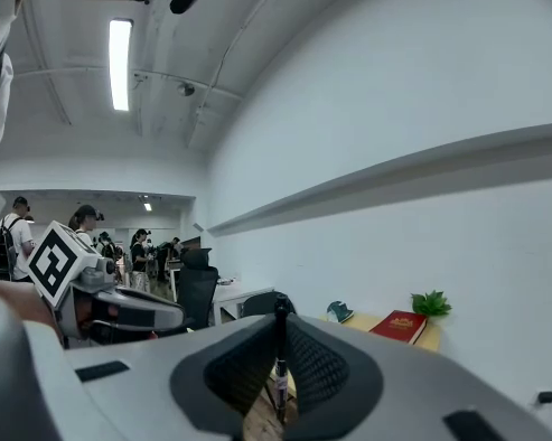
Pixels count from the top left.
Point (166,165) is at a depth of 2.8 meters.
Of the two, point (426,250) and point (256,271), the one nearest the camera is point (426,250).
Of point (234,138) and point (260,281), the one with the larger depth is point (234,138).
